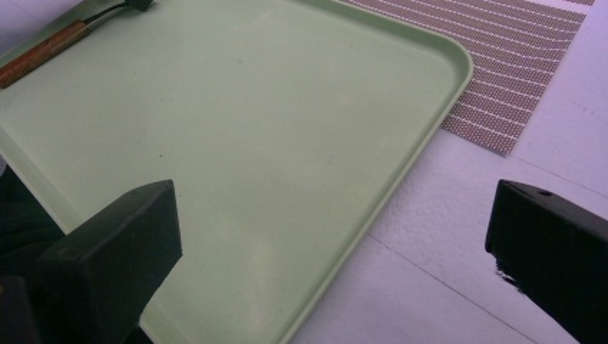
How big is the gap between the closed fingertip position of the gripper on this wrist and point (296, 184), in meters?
0.087

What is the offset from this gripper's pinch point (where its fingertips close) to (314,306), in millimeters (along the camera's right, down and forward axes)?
(-3, 62, 51)

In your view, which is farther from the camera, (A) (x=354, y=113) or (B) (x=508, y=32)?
(B) (x=508, y=32)

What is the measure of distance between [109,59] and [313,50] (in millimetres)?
195

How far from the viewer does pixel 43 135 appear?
0.837ft

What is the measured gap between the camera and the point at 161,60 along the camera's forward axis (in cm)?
27.9

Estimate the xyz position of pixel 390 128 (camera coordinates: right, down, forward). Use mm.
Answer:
(59, -30, 209)

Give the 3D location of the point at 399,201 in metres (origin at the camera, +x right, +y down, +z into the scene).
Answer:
(0.058, 0.017, 0.186)

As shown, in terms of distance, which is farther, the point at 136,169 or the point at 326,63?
the point at 326,63

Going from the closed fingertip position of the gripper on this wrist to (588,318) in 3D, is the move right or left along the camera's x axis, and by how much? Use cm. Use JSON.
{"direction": "right", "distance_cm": 4.9}

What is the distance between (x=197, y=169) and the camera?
21.5 centimetres

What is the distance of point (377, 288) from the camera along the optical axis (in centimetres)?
16.4

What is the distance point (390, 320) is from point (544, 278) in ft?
0.324

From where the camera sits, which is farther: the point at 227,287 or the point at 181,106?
the point at 181,106

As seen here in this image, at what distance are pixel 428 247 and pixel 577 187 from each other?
0.094m

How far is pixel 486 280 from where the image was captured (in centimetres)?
15.9

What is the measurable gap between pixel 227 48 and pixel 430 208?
21.4 cm

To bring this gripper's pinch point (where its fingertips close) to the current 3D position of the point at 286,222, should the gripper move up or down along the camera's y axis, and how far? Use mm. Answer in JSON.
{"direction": "down", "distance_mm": 22}

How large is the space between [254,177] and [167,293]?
85mm

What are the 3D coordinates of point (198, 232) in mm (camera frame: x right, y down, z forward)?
(-64, 37, 191)

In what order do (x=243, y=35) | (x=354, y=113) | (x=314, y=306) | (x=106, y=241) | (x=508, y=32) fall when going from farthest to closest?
(x=243, y=35)
(x=508, y=32)
(x=354, y=113)
(x=314, y=306)
(x=106, y=241)

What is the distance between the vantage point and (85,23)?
0.314 meters

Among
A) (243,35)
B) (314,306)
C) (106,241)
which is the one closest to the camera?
(106,241)

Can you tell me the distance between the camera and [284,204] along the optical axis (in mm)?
193

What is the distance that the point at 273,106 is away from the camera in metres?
0.233

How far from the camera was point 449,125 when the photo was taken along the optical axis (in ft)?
0.676

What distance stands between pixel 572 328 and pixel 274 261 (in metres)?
0.133
